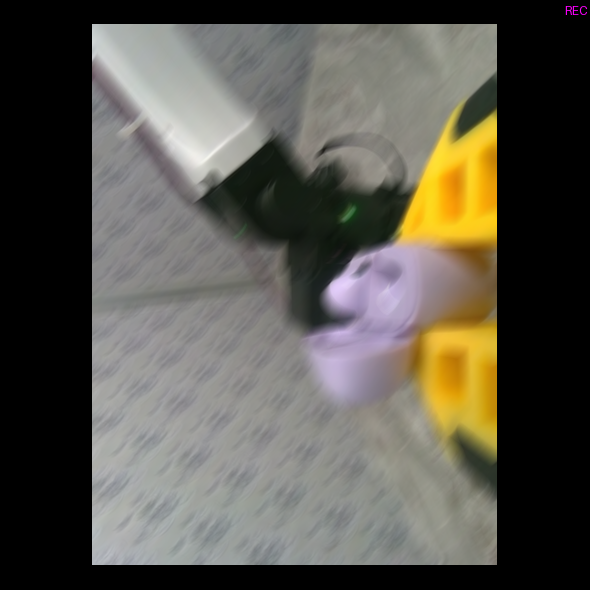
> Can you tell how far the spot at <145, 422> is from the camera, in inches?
24 inches
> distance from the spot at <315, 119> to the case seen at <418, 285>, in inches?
25 inches
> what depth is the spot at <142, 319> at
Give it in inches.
32 inches
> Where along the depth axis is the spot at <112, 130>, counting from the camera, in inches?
24 inches
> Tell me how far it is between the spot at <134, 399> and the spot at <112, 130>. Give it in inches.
20 inches
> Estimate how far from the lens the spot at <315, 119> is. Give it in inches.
25 inches
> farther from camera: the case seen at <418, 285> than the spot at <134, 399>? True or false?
false
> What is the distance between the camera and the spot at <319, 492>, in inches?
22 inches
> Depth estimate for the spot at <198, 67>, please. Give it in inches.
8 inches
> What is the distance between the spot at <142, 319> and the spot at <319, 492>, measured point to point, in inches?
22 inches
